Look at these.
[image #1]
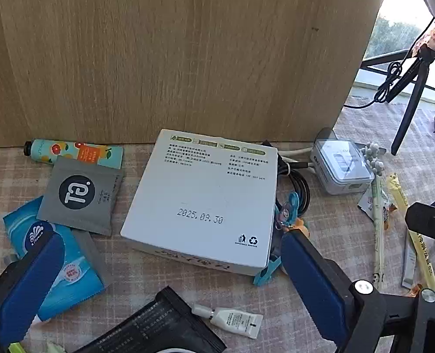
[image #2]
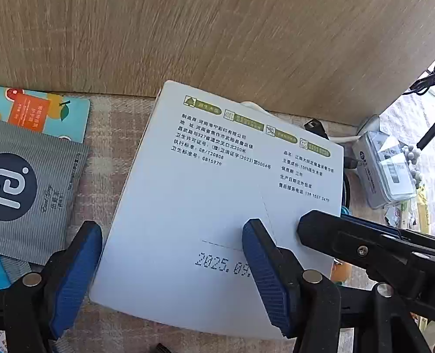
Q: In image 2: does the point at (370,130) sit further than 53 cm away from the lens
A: no
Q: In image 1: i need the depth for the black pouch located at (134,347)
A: 18.3 cm
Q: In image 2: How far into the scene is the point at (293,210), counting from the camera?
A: 13.8 cm
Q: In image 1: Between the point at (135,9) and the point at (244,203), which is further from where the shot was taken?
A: the point at (244,203)
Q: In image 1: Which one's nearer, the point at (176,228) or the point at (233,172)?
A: the point at (176,228)
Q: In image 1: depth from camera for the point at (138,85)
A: 24.0 cm
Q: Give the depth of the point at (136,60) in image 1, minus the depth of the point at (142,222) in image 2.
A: 10.7 cm
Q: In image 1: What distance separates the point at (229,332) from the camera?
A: 22.0 cm
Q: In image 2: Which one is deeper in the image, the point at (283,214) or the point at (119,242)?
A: the point at (283,214)
